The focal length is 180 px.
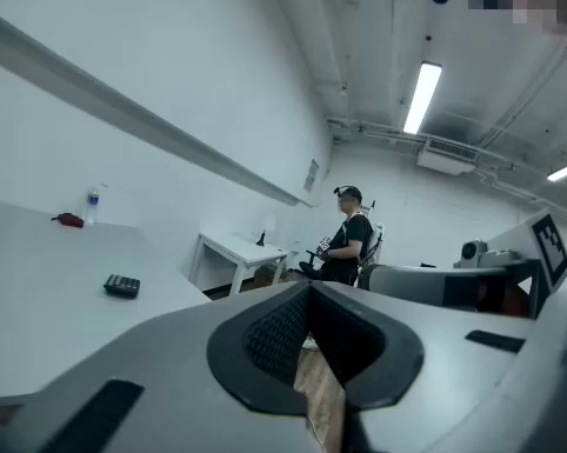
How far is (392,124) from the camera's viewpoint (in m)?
2.054

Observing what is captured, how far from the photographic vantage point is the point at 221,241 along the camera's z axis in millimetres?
1358

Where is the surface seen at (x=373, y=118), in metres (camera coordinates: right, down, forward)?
(1.315, -1.573, 2.102)

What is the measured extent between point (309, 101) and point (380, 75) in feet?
2.919

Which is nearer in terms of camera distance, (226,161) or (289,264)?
(226,161)

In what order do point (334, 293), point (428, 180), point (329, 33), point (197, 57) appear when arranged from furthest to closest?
point (428, 180)
point (329, 33)
point (197, 57)
point (334, 293)

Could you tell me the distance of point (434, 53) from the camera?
2.577 ft

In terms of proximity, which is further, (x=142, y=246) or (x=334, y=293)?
(x=142, y=246)

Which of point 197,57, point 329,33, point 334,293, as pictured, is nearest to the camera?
point 334,293

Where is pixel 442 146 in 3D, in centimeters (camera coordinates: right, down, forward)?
(223.9, -105.7, 175.9)

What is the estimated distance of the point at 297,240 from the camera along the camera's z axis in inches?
121.64

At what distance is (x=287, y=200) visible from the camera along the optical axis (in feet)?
7.942

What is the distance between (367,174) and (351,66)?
1.839 meters

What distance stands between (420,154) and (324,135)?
5.167 ft

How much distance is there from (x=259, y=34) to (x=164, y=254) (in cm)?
174.2

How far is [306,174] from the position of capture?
2386mm

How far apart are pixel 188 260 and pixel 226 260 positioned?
0.420 metres

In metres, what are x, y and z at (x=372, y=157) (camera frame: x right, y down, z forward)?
(1.593, -1.223, 2.783)

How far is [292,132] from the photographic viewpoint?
1.730 meters

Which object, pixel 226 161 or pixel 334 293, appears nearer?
pixel 334 293

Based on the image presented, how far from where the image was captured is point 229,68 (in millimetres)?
857

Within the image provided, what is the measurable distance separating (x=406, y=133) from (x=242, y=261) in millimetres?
2822

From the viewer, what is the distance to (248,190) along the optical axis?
5.568ft
